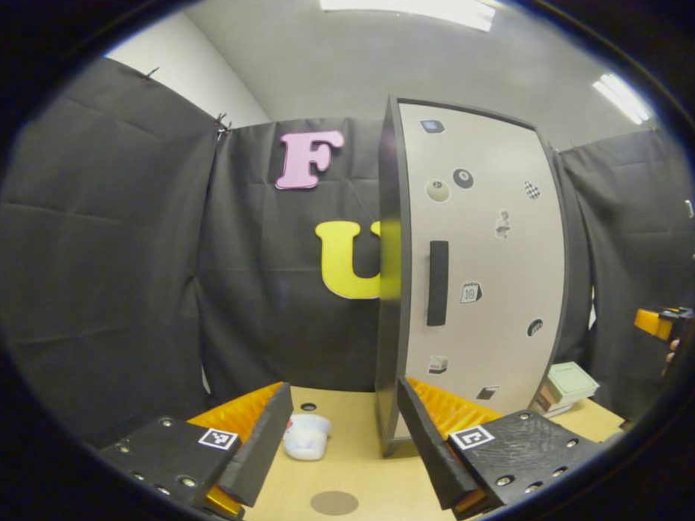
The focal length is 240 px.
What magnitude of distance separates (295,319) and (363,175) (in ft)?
2.411

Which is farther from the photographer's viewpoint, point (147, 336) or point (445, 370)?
point (147, 336)

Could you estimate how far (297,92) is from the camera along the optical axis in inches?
78.22

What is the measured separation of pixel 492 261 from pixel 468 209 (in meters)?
0.117

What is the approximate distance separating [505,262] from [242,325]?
95.2 centimetres

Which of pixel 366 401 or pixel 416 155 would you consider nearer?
pixel 416 155

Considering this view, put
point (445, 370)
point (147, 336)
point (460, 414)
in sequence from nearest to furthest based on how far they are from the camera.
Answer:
point (460, 414)
point (445, 370)
point (147, 336)

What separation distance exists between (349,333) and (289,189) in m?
0.725

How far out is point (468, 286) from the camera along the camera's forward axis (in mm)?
379

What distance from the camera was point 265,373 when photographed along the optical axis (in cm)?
89.0

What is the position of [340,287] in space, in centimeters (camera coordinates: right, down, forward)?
(-2.8, 11.5, 89.3)

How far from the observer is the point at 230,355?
2.910ft

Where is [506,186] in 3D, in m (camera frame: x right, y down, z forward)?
(0.328, -0.175, 0.394)

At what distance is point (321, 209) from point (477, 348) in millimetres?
796

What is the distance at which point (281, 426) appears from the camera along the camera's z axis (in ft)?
0.350

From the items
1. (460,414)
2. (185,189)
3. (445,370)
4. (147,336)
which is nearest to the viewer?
(460,414)

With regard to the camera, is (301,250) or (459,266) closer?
(459,266)

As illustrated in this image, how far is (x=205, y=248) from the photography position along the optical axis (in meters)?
0.924

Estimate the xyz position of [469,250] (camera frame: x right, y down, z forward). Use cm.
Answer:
(21.5, -2.2, 38.3)

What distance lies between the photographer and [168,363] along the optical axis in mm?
641

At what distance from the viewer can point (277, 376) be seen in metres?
0.889

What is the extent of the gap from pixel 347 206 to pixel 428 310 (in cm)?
68.2

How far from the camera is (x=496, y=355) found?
0.378 meters
